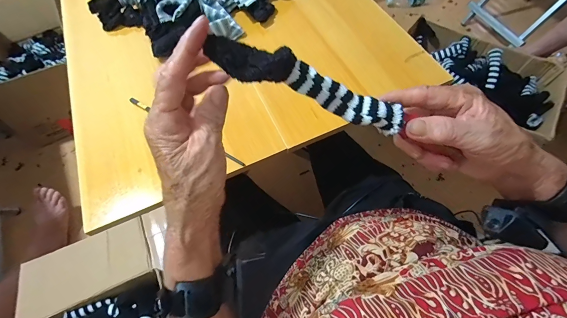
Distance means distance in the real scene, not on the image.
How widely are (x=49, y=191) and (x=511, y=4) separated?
2.079 m

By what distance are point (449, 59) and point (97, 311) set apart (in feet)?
3.596

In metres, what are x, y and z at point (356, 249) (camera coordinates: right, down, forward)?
(0.076, 0.095, 0.301)

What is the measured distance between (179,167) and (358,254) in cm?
19.6

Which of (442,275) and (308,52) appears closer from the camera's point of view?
(442,275)

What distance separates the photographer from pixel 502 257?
0.809ft

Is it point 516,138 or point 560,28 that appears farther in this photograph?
point 560,28

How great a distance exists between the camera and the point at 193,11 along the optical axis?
0.525m

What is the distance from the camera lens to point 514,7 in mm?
1408

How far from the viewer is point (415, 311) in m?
0.214

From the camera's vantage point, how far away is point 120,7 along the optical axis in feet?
1.942

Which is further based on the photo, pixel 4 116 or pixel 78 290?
pixel 4 116

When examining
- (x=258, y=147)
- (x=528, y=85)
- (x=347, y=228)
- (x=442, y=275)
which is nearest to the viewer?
(x=442, y=275)

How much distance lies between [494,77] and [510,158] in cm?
75.3

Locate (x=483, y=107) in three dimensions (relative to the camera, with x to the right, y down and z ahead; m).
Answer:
(0.172, -0.044, 0.248)

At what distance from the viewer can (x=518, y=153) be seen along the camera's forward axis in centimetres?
24.1

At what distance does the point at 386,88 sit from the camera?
1.549 ft

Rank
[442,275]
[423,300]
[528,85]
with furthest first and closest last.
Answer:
[528,85] → [442,275] → [423,300]

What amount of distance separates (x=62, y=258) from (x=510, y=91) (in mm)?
1239

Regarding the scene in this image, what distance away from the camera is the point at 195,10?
20.70 inches

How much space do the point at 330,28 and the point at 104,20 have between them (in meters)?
0.456

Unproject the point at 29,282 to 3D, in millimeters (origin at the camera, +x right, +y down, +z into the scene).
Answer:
(-540, 262, 613)

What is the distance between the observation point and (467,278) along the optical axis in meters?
0.231
